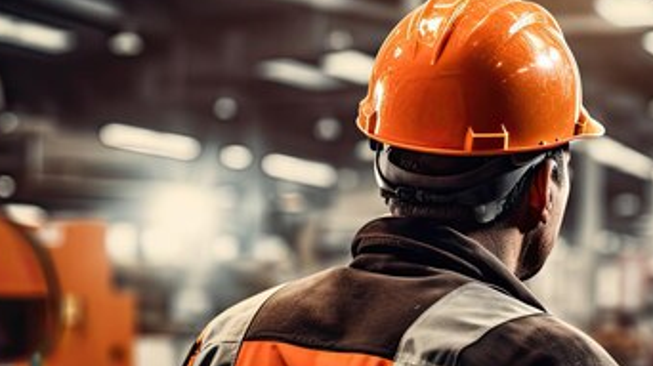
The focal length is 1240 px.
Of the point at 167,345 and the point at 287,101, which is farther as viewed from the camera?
the point at 287,101

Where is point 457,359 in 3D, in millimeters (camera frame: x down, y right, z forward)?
(226, 167, 1575)

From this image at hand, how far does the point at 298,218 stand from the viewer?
522 inches

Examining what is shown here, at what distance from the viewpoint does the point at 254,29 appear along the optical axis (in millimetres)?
13352

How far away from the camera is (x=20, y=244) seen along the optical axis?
18.6ft

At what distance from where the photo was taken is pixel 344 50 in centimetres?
1149

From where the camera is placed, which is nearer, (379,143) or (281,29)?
(379,143)

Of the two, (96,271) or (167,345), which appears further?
(167,345)

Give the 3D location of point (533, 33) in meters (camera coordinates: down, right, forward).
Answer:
(-0.23, 0.32, 1.92)

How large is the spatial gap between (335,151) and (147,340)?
10.0 metres

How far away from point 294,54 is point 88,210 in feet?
16.4

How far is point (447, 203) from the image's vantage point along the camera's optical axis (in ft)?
5.85

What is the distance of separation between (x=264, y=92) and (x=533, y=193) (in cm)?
1376

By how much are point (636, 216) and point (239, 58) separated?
2399 cm

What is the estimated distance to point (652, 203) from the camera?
23.3m

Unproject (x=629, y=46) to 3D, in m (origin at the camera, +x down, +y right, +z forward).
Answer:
(-1.59, 3.51, 14.17)

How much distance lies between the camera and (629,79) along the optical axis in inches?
633

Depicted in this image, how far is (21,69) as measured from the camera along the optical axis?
48.1 ft

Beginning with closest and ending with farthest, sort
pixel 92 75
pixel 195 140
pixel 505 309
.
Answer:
pixel 505 309, pixel 92 75, pixel 195 140

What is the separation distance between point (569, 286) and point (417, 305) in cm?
1865

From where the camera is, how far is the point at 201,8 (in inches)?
522

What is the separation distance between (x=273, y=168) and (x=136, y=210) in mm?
6125

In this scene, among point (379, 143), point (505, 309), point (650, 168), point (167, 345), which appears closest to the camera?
point (505, 309)
